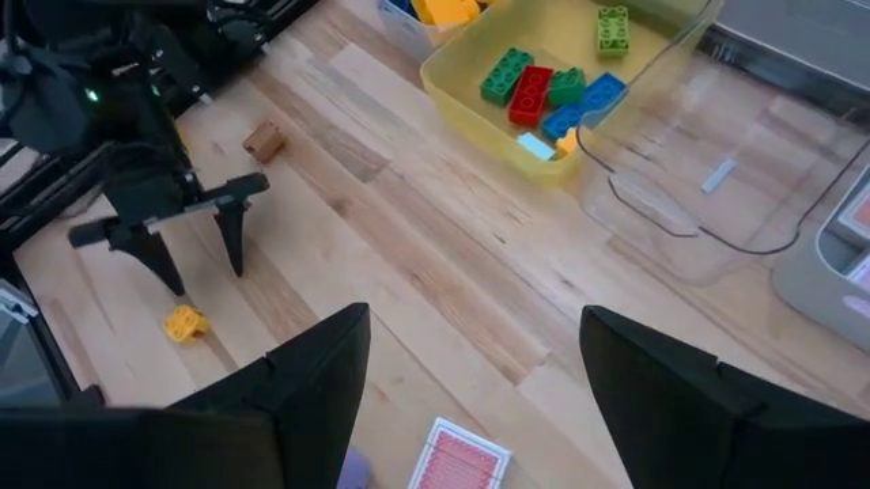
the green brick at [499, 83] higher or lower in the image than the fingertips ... higher
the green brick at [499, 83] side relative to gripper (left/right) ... right
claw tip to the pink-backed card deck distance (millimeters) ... 302
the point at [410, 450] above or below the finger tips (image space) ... below
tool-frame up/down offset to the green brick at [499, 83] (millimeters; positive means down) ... -53
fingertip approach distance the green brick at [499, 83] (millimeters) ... 421
